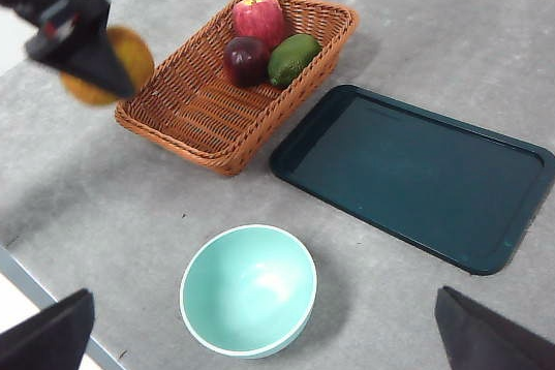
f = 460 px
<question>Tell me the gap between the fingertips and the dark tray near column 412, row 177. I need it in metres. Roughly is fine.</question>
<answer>The dark tray is located 0.40 m from the end effector's fingertips.</answer>
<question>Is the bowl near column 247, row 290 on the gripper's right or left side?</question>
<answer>Aligning the TCP with the bowl requires a shift to the left.</answer>
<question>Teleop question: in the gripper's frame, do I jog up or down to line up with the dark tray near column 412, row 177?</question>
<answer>In the gripper frame, the vertical direction toward the dark tray near column 412, row 177 is down.</answer>
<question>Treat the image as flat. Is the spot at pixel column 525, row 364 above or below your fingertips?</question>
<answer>In the image, the spot at pixel column 525, row 364 is below the fingertips.</answer>
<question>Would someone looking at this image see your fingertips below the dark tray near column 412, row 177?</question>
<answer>Yes.</answer>
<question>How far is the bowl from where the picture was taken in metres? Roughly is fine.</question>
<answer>From where the picture was taken, the bowl is about 0.44 m away.</answer>
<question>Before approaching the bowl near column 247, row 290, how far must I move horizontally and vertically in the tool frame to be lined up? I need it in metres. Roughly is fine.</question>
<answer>In the end effector's frame, pointing the fingers straight at the bowl near column 247, row 290 calls for a shift of 0.02 m left and 0.18 m down.</answer>
